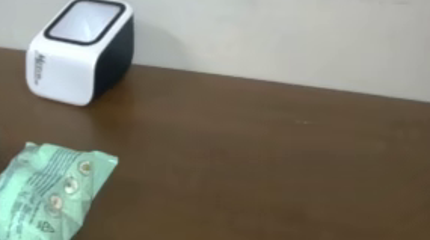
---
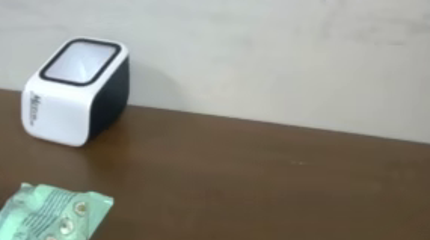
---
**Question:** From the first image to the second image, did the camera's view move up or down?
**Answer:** up

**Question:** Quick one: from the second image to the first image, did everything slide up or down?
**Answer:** up

